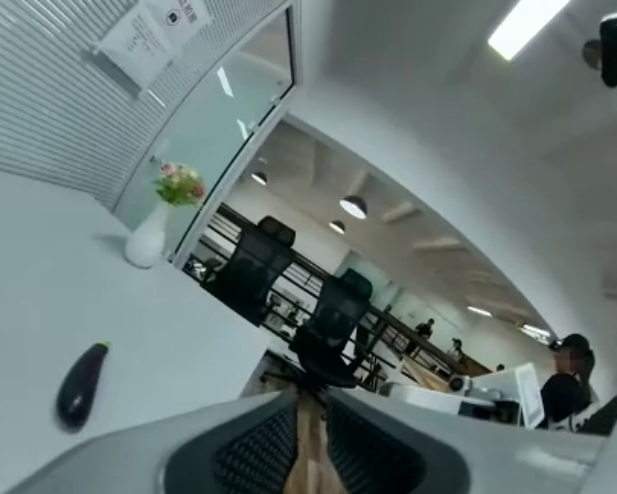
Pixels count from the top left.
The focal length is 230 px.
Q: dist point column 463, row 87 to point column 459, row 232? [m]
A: 1.872 m
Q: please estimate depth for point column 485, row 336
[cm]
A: 374.8 cm
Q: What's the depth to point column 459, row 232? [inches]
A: 89.1 in
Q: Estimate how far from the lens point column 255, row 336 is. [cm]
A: 67.5 cm
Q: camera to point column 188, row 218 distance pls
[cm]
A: 208.4 cm
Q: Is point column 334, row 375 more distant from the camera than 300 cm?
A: no
